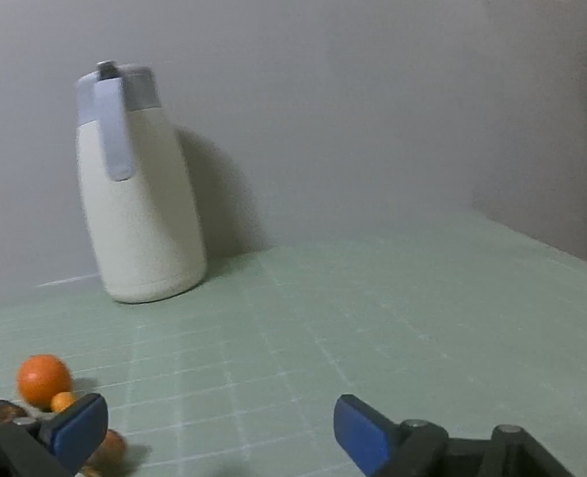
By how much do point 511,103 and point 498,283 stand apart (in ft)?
1.436

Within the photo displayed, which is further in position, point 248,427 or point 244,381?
point 244,381

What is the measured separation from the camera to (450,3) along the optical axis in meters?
0.608

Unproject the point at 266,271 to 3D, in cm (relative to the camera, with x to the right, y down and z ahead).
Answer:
(-3.2, 4.0, 51.4)

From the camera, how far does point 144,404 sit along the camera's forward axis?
0.872ft

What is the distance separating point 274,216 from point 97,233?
252 mm

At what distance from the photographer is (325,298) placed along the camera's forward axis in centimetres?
41.4

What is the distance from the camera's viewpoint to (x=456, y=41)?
24.51 inches

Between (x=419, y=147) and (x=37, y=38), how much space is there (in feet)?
1.919

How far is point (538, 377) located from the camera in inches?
9.42

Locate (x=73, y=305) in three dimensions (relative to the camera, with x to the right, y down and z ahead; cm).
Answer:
(-27.5, 8.0, 48.1)

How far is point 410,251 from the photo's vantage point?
522 mm

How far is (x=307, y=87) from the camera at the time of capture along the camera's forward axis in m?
0.585

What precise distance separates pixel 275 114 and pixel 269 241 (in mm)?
181

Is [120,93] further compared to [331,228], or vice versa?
[331,228]

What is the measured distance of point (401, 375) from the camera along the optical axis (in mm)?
271

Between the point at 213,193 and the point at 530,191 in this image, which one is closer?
the point at 213,193
